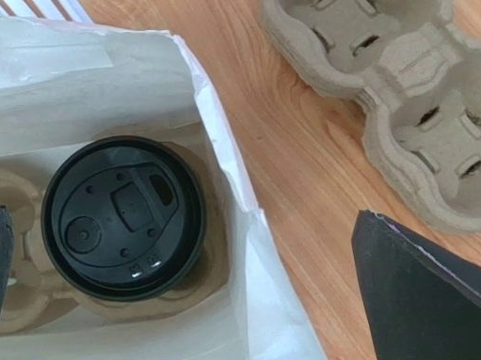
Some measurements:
Question: How much jaw opening does the round black plastic lid require? (in m) A rough figure will do.
Answer: 0.09

Question: Give me the depth of the round black plastic lid. (in m) A rough figure will do.
Answer: 0.31

